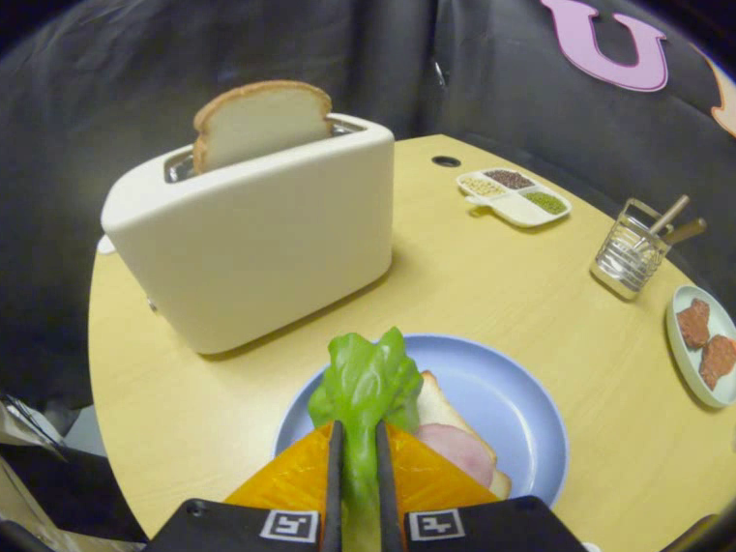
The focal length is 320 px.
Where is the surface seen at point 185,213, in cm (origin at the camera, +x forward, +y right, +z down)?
(15.1, -10.0, -4.2)

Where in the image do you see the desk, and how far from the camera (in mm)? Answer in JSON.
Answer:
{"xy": [493, 283], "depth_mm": 326}

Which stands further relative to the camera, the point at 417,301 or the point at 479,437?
the point at 417,301

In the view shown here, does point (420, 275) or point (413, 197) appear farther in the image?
point (413, 197)

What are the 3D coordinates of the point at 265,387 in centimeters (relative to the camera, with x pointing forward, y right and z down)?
(23.8, -8.5, 10.4)

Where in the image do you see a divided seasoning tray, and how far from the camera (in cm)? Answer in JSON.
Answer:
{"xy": [513, 195], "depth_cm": 43.2}

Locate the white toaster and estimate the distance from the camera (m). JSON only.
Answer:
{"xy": [250, 235], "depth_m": 0.188}

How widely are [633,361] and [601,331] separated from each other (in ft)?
0.19

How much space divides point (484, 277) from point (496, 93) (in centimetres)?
63.7

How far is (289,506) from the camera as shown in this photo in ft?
0.22

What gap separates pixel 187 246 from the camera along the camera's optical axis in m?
0.17

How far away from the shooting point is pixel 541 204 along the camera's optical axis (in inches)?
16.61

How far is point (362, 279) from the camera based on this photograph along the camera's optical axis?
292 millimetres

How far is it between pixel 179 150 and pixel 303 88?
124 mm

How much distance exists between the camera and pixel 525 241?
37.6 cm

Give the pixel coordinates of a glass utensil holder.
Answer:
(631,255)

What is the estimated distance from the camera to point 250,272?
0.21 m

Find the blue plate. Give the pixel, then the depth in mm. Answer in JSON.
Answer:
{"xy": [513, 401], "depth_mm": 206}

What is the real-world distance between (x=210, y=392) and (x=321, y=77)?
721 mm

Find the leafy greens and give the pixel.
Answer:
(364,387)

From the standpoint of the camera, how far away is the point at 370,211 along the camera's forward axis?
23.9 centimetres

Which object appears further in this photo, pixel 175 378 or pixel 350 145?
pixel 175 378

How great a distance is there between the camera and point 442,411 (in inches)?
7.46
